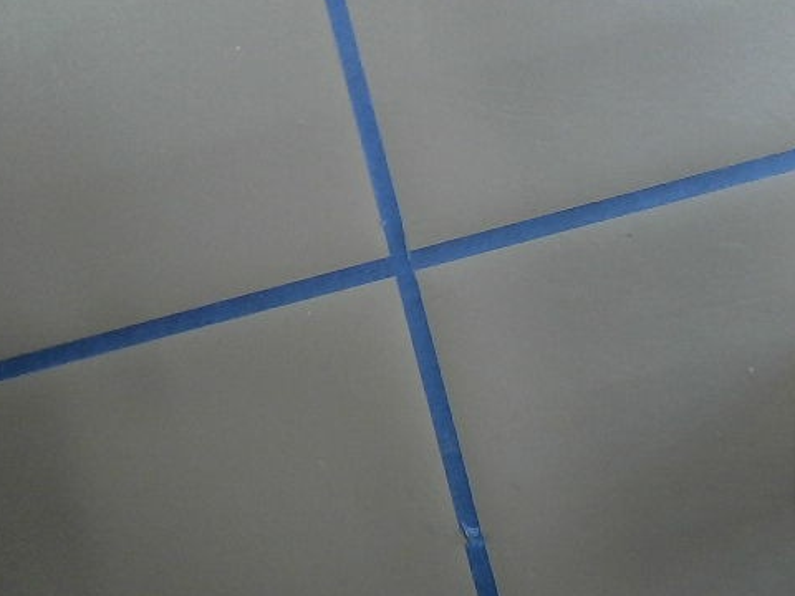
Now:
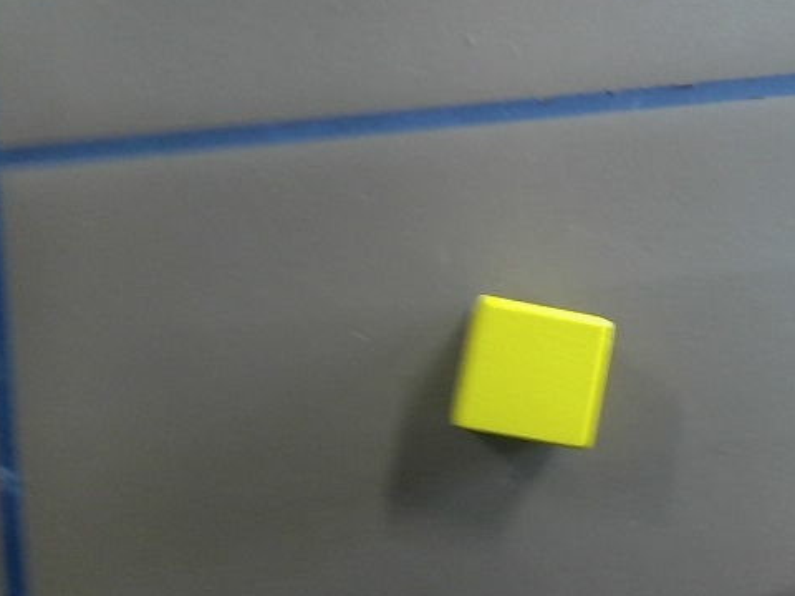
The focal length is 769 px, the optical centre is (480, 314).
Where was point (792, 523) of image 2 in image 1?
out of view
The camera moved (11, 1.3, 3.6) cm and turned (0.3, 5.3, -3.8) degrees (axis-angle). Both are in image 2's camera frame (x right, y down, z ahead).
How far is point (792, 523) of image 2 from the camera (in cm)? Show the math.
Same point in image 1: out of view, so can't triangulate
Depth by eye ≈ 35.3 cm
